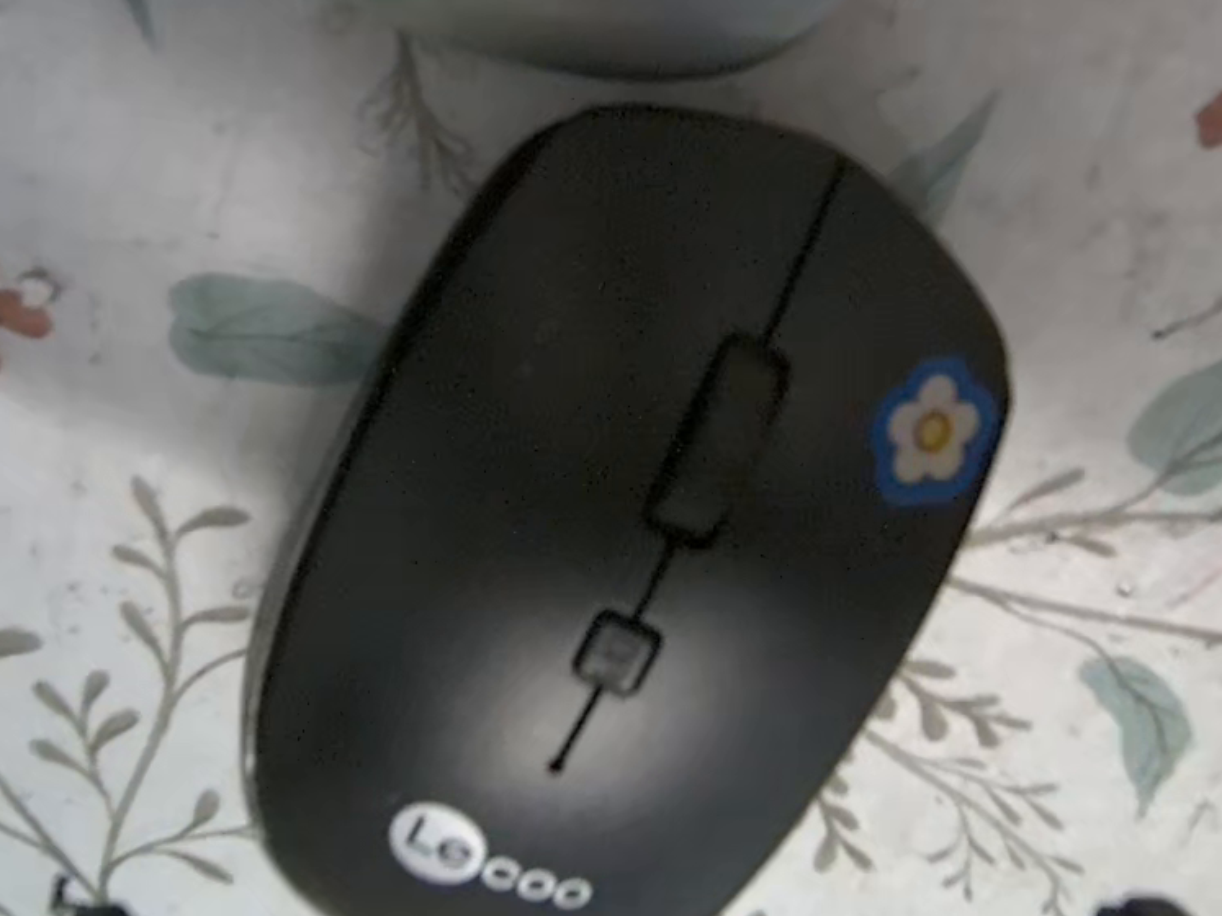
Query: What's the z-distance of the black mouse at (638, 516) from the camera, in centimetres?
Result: ~9.3 centimetres
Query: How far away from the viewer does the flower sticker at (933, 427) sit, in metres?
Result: ~0.096 metres
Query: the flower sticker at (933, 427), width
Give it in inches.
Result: ~0.5 inches
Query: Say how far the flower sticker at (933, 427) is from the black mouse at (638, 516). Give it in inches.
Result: ~1.1 inches
